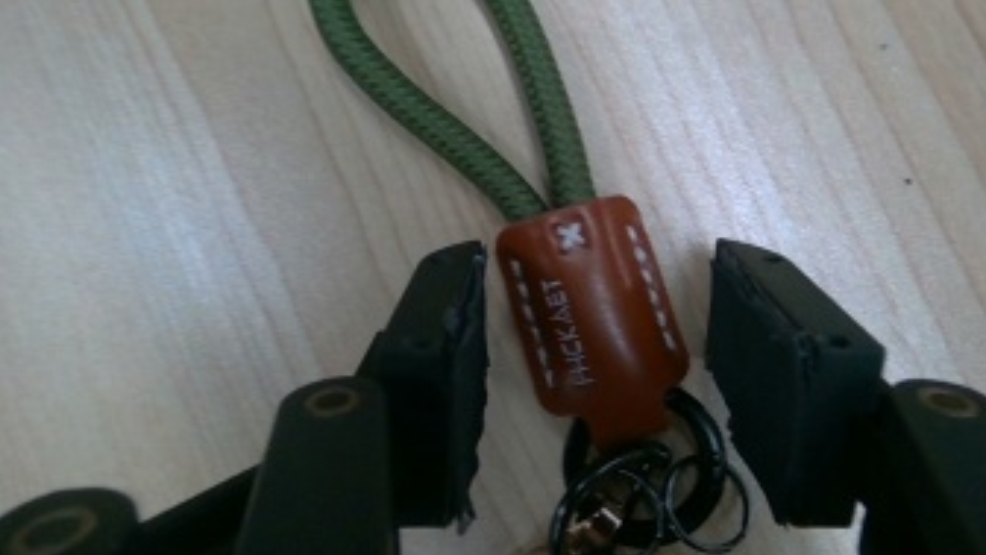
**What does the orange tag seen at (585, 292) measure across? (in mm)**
roughly 24 mm

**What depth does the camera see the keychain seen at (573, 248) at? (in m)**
That's 0.101 m.

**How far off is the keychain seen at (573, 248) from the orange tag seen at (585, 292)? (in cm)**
~0.7 cm

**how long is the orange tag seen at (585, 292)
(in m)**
0.038 m, roughly.

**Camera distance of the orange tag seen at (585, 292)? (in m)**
Maybe 0.101 m.

